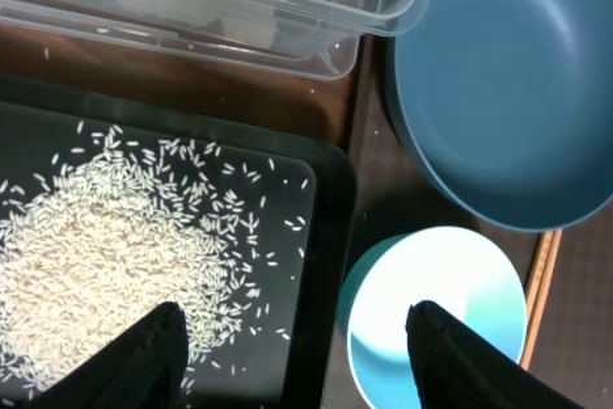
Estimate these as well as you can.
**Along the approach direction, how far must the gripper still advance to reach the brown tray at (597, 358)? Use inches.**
6.7in.

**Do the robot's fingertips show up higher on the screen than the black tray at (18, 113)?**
No.

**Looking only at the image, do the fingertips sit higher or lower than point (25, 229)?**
Lower.

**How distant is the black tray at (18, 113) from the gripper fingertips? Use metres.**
0.208m.

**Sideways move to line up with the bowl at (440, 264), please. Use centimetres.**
9.7cm right.

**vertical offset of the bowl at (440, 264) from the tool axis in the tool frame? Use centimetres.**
10.4cm down.

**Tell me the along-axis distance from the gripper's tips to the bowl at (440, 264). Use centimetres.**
15.4cm.

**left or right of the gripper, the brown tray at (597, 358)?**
Right.

